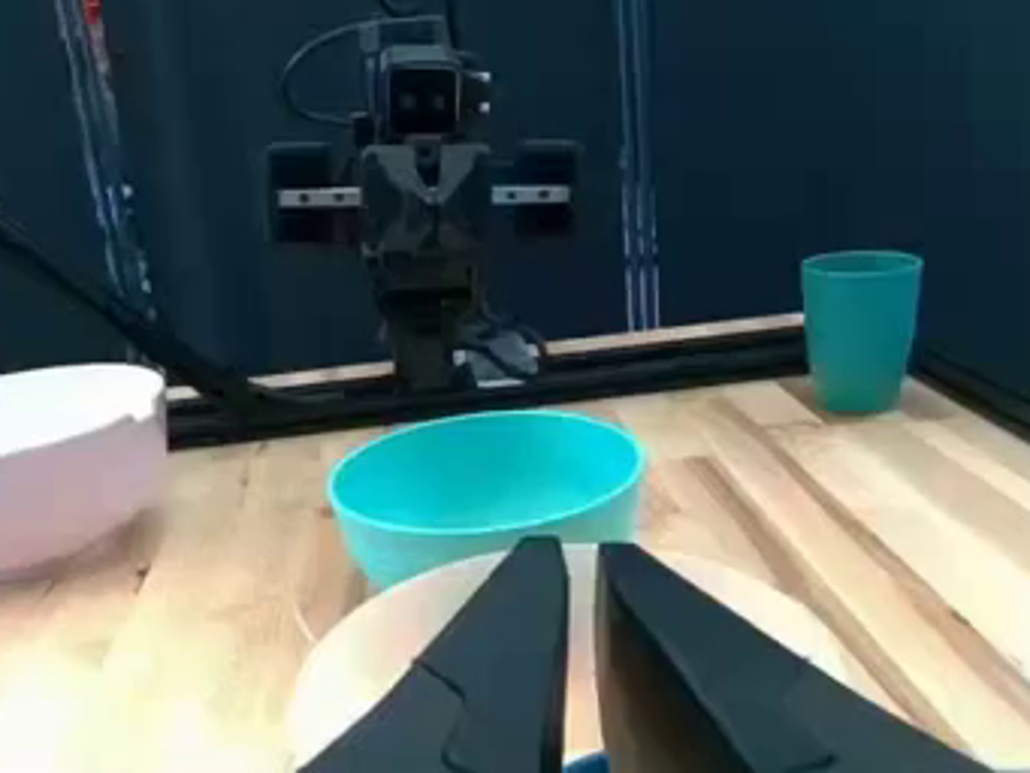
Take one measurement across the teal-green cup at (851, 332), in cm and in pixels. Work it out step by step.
Actual size ≈ 6.9 cm
Opposite edges: (807, 332), (913, 332)
Size in pixels = 913 - 807 = 106 px
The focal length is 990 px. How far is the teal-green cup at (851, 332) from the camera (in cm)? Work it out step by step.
Distance from the camera = focal length · actual size / size in pixels = 990 · 6.9 / 106 = 64.4 cm
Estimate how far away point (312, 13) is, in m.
1.382
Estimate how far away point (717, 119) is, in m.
1.475
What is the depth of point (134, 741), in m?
0.406
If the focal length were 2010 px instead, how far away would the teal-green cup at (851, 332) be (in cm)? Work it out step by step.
Distance from the camera = focal length · actual size / size in pixels = 2010 · 6.9 / 106 = 130.8 cm
